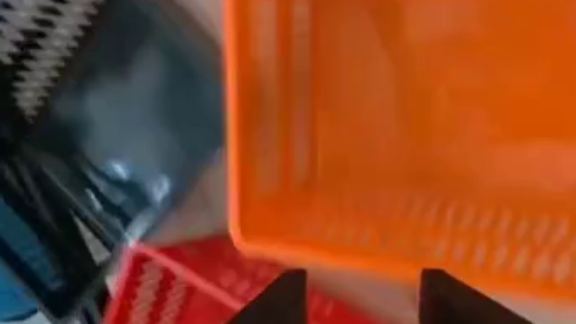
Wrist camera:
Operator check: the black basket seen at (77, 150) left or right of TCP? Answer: left
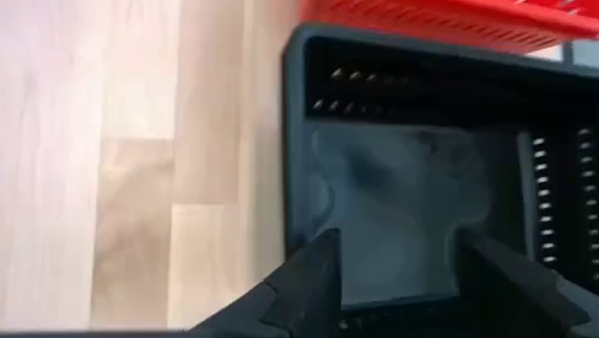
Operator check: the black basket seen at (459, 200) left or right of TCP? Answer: right
